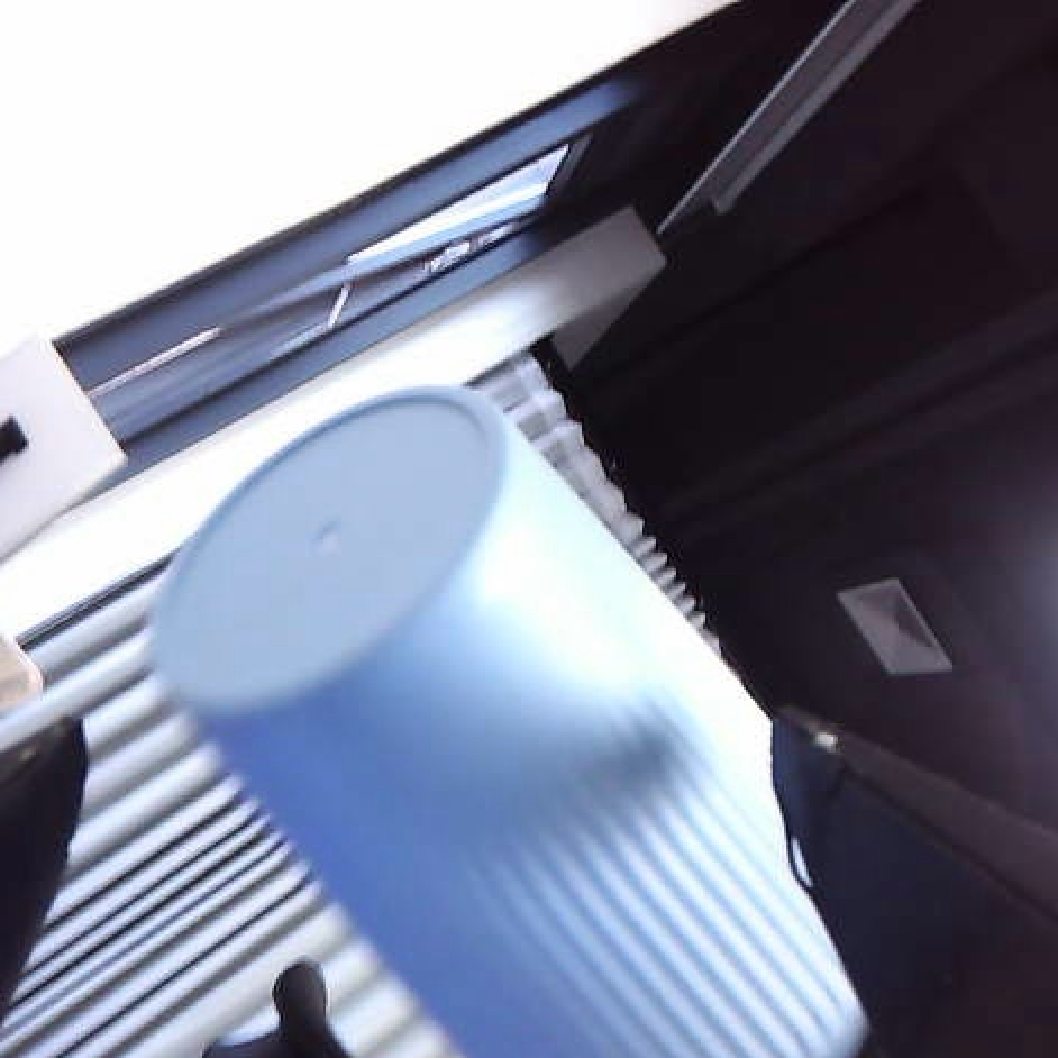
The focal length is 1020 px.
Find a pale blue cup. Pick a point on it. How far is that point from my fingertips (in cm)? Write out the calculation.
Where the fingertips would meet: at (429, 746), depth: about 13.3 cm
Pale blue cup: at (459, 742), depth: about 13.3 cm
Forward = object depth - fingertip depth = 13.3 - 13.3 = 0.0 cm
Right of the fingertips: about 0.4 cm
Down from the fingertips: about 0.0 cm
Distance = sqrt(forward^2 + right^2 + down^2) = sqrt(0.0^2 + 0.4^2 + 0.0^2) = 0.4 cm
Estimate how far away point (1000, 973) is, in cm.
8.5
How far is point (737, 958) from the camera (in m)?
0.138
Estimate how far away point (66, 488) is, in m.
1.072
